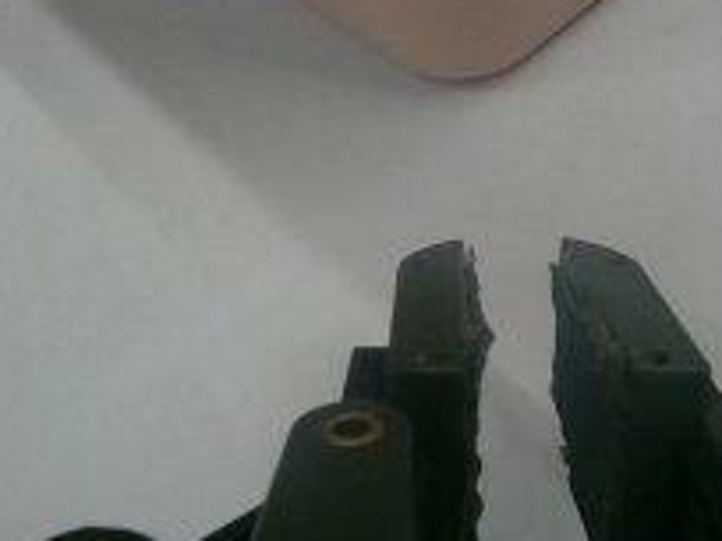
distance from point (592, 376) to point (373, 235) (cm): 8.0
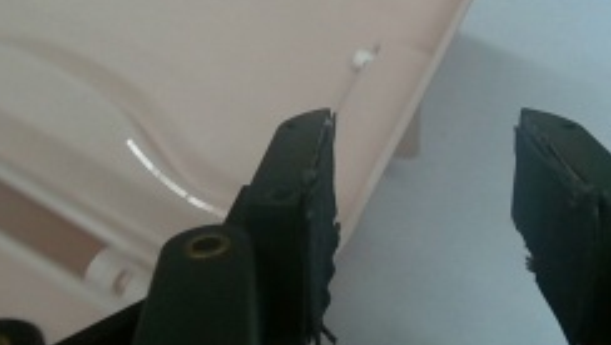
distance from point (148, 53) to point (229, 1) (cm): 3.1
